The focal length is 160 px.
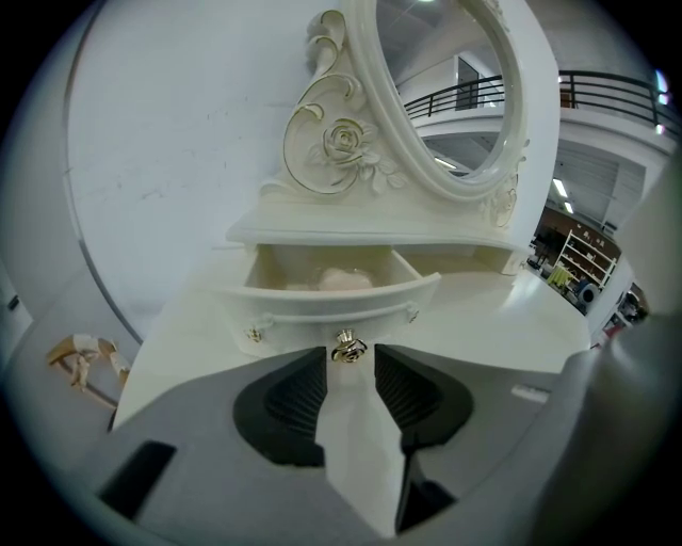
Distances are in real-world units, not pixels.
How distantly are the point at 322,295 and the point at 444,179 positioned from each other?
33.1 cm

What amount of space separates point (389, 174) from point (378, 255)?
0.16 meters

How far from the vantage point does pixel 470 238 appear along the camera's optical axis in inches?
9.03

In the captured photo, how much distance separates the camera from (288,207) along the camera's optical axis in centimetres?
22.3

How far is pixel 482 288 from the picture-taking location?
0.27 meters

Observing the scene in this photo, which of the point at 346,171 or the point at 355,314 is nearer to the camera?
the point at 355,314

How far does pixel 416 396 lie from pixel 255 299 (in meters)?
0.10

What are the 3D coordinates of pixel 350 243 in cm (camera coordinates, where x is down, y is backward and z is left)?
(-2.6, -14.5, -0.5)

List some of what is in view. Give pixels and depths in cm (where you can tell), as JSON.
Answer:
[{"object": "oval mirror", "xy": [448, 97]}, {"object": "gold knob", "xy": [348, 347], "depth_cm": 10.2}, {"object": "dressing table", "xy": [512, 321]}]

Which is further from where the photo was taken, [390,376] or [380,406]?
[380,406]

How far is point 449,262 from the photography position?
343 mm

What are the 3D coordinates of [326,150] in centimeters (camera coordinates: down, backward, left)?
(-17.2, -19.5, 2.5)

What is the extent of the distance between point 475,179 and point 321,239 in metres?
0.42

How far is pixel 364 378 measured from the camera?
0.12 m

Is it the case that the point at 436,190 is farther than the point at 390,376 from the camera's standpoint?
Yes

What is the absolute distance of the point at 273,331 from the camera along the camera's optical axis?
9.7 cm

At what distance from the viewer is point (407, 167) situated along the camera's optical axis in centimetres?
24.1

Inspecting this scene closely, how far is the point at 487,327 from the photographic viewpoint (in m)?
0.18
